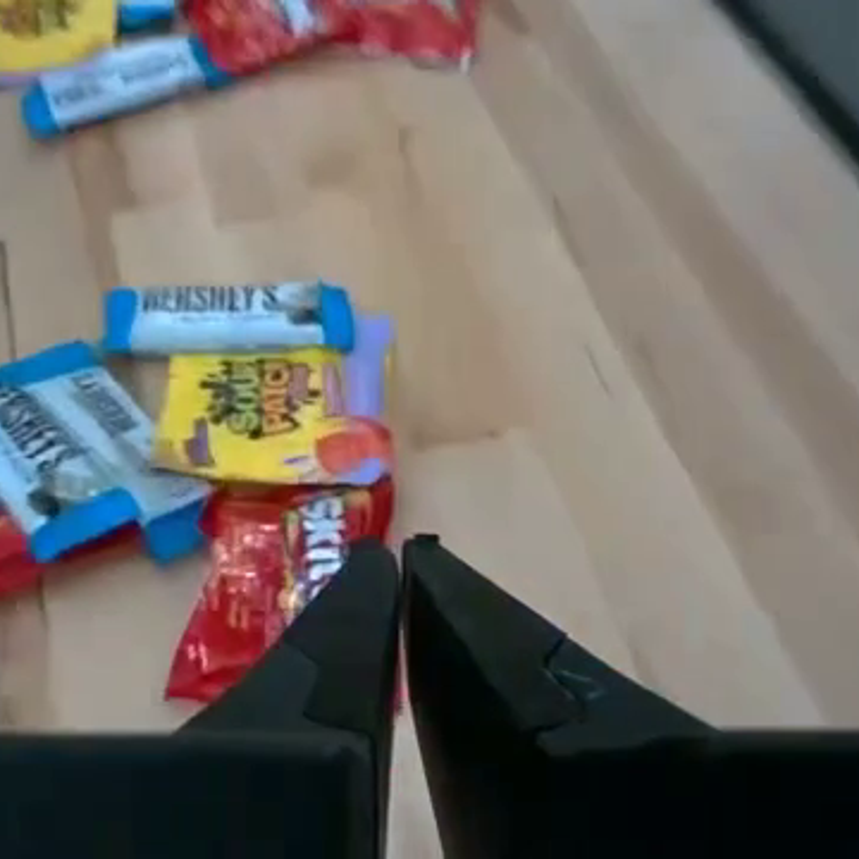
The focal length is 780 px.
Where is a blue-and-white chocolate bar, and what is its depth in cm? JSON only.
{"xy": [44, 418], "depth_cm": 26.2}
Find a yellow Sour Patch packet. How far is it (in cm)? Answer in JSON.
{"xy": [17, 44], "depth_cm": 37.3}
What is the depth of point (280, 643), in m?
0.074
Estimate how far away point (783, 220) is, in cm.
32.2
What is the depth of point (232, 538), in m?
0.245
